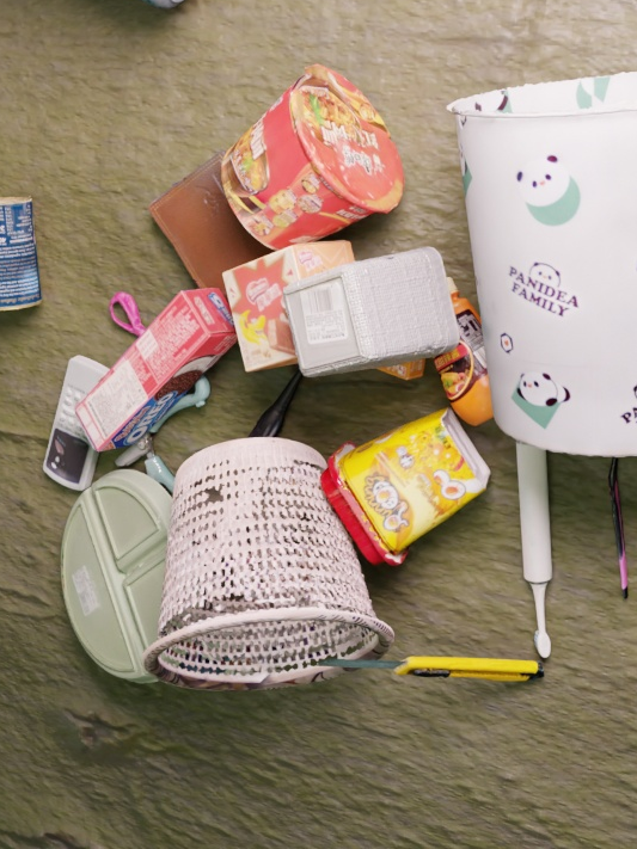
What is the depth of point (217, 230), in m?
1.04
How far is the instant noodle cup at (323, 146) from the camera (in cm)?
95.2
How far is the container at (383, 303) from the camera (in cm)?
89.6
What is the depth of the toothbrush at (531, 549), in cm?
101.3
